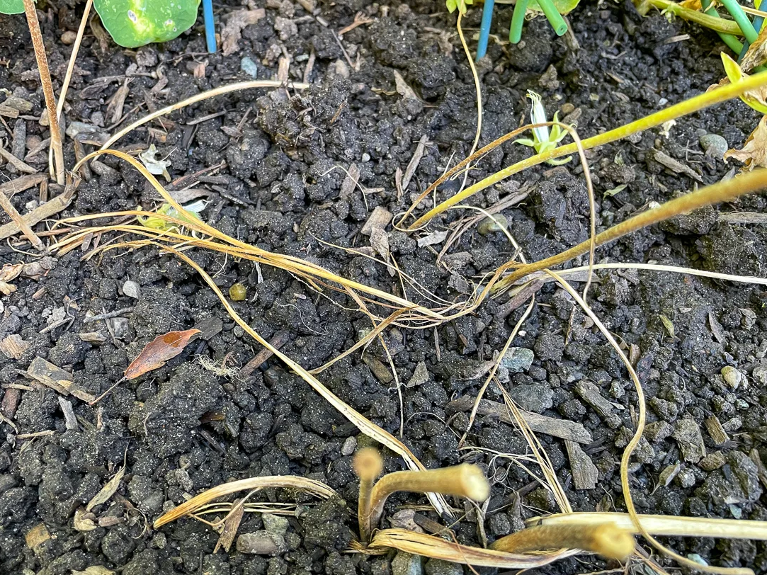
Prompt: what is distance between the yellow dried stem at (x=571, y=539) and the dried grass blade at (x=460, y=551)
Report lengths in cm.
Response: 6.8

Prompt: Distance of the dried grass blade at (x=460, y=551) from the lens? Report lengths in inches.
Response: 12.5

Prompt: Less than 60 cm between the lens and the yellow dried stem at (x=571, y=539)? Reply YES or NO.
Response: YES

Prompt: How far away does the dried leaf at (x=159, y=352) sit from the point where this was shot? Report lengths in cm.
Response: 36.5

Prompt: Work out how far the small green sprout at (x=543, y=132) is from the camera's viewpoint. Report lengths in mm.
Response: 392

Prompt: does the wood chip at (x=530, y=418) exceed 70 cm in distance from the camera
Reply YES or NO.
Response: NO

